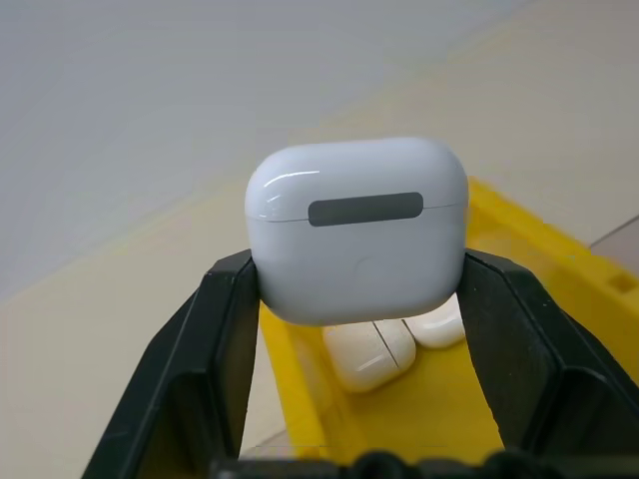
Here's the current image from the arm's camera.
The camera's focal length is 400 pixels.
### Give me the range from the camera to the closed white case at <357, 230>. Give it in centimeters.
8.4 centimeters

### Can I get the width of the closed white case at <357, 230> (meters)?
0.047 meters

